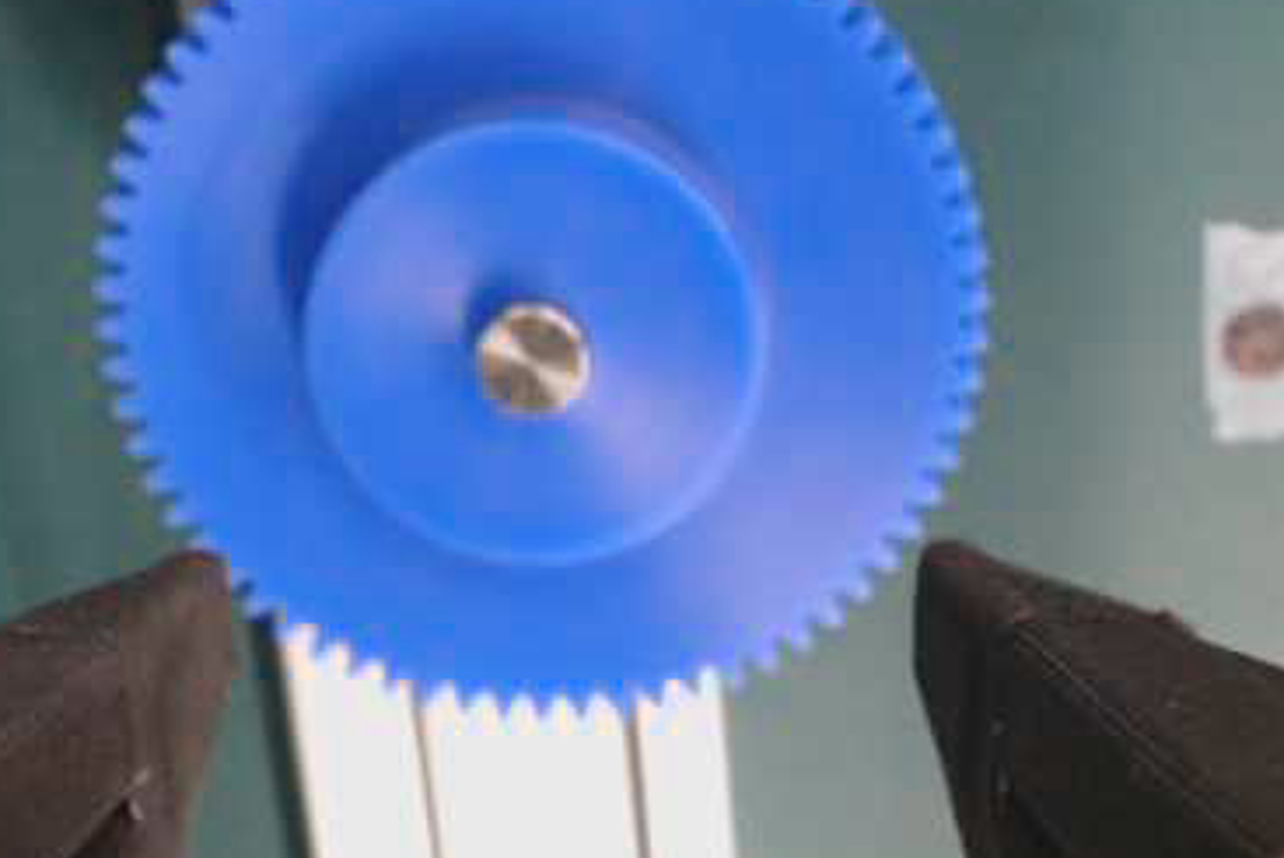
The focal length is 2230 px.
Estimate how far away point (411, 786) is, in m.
0.347
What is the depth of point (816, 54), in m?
0.211
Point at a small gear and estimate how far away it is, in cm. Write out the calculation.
Position in the image: (544, 292)
Opposite edges: (108, 212), (982, 358)
Size in the image = √((982 - 108)² + (358 - 212)²) = 886 px
Real size ≈ 8.6 cm
Distance from the camera = focal length × real size / size in the image = 2230 × 8.6 / 886 = 21.6 cm
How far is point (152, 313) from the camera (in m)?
0.217
